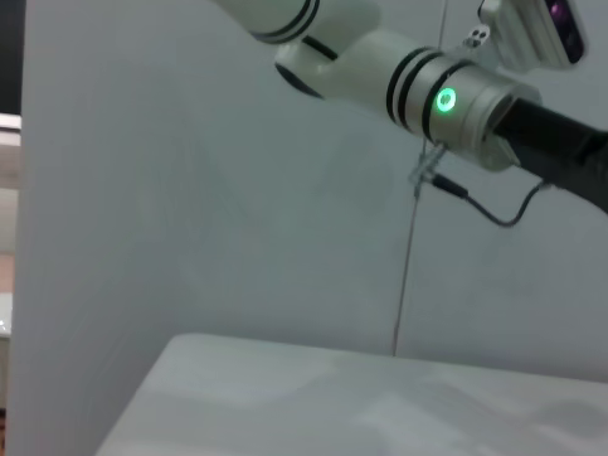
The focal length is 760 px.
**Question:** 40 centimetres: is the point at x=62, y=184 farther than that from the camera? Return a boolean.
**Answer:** true

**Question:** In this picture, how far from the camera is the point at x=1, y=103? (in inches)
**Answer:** I'd estimate 202.1 inches.

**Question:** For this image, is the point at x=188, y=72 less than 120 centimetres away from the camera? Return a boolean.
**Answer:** true

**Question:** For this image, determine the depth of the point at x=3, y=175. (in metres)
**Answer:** About 5.033 metres.

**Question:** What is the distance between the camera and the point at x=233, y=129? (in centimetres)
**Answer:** It's roughly 69.9 centimetres from the lens.

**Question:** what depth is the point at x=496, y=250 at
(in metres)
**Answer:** Approximately 0.720 metres.

